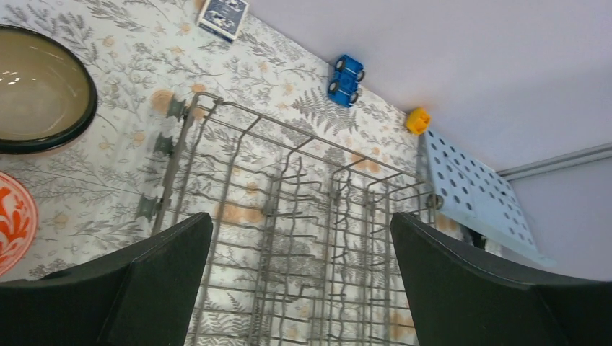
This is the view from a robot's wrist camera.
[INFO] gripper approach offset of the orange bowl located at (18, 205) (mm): 90
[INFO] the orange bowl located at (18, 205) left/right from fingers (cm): left by 28
